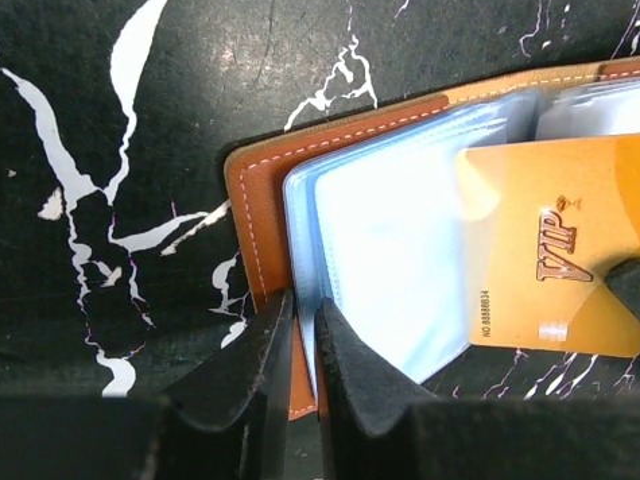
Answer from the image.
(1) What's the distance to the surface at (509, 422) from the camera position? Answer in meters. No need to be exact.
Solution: 0.03
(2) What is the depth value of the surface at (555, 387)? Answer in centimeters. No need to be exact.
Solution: 27
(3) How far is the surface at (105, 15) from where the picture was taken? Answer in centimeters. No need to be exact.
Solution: 9
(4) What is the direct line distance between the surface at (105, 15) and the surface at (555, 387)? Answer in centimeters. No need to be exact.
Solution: 26
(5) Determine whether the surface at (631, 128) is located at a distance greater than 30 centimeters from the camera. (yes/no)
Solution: no
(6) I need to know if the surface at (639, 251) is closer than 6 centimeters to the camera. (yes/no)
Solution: no
